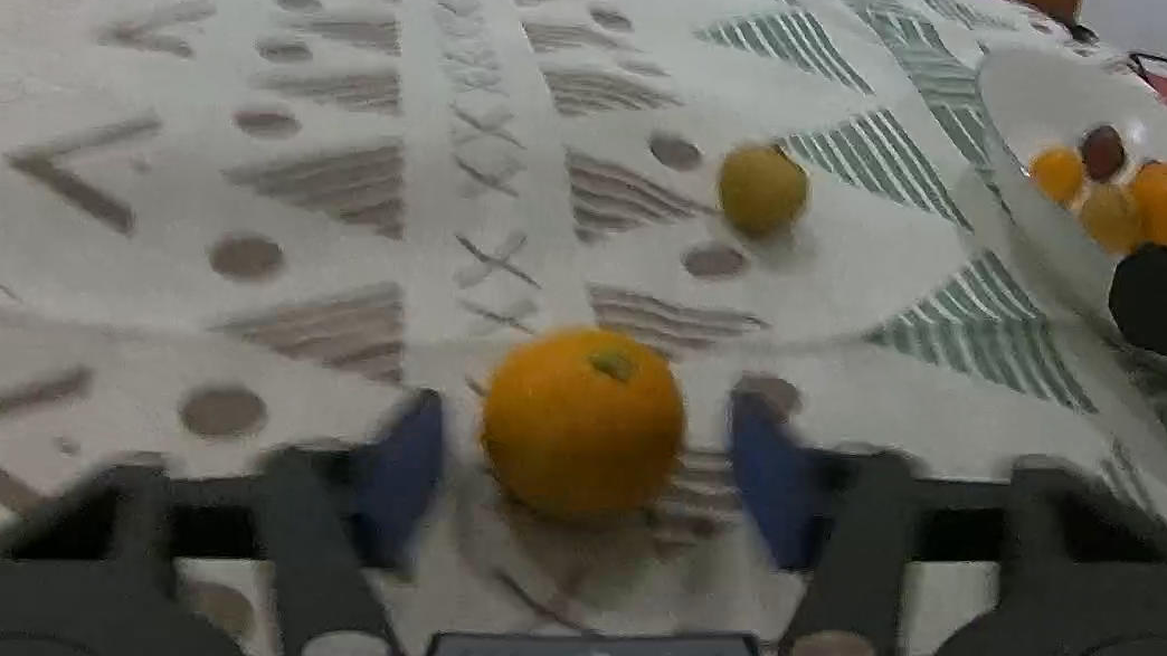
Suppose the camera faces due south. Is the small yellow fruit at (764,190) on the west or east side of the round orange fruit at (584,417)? west
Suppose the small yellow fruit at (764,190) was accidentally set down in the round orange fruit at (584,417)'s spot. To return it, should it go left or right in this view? right
